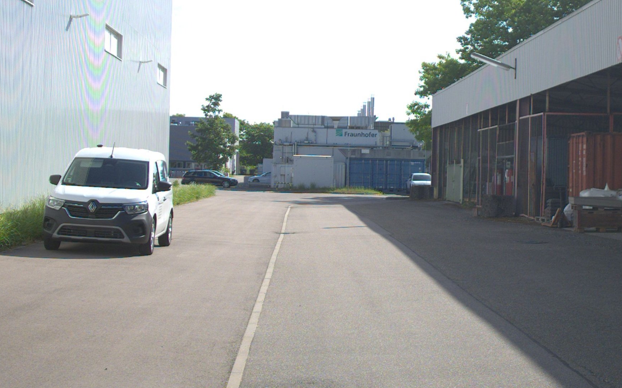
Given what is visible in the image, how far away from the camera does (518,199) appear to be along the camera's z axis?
3967 cm

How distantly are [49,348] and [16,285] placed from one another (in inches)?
191

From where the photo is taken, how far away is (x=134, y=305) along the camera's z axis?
1355 cm

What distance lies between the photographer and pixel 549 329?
11.7 m

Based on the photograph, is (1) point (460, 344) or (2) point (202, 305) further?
(2) point (202, 305)

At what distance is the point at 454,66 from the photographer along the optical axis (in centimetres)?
7298

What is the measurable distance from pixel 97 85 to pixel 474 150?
21.4 m

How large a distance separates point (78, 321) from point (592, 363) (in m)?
5.10

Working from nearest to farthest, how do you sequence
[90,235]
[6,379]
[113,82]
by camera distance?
[6,379] → [90,235] → [113,82]

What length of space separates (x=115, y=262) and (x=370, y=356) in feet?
29.7

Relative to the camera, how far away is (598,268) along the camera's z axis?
19014mm

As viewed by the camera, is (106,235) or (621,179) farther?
(621,179)

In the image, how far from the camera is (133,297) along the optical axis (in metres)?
14.3

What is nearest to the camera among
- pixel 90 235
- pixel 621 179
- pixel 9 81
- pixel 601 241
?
pixel 90 235

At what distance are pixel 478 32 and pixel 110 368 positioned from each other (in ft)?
222

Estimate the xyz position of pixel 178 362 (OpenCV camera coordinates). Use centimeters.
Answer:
(-107, 135, 990)

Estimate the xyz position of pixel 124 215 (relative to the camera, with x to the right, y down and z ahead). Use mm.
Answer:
(-3051, 349, 20076)

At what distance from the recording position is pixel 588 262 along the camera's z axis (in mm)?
19956

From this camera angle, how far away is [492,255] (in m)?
21.9

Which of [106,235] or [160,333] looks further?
[106,235]

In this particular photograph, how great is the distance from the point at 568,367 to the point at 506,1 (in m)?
67.4

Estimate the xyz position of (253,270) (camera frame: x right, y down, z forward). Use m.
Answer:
(-0.88, 1.16, 18.81)

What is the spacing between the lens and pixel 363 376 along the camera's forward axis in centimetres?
943
